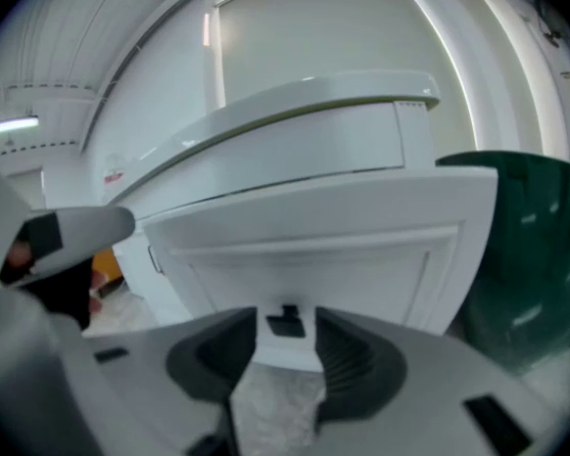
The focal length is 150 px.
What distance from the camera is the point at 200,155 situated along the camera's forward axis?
24.2cm

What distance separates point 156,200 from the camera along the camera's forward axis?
0.311 meters

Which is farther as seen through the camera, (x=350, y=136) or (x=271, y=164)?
(x=271, y=164)

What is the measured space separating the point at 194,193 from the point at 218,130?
0.422ft

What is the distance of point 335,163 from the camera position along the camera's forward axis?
19.0cm

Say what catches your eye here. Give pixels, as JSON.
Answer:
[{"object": "small black handle", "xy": [286, 321]}]

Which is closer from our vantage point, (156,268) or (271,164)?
(271,164)

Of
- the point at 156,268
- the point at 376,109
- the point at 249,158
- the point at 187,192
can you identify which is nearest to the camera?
the point at 376,109

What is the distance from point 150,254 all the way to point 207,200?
0.286m

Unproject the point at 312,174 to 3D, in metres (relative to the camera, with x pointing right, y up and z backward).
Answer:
(0.037, 0.073, -0.203)

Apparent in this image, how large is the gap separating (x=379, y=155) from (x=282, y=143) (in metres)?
0.130

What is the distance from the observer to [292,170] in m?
0.209

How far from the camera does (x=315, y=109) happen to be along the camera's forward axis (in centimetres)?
17.5

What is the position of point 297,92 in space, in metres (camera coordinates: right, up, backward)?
(0.018, 0.178, -0.165)

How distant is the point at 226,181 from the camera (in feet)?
0.794

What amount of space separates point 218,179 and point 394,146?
0.884 ft

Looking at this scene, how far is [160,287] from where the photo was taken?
42.4 centimetres

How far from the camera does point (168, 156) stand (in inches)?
9.46
